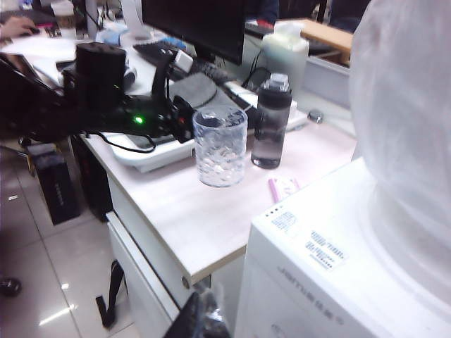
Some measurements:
lateral move to align with the dispenser at column 330, row 253 (mm)	right by 93
forward reach from the fingertips to the mug at column 219, row 145 (mm)	357
fingertips to the dispenser at column 330, row 253 along approach axis (mm)	135
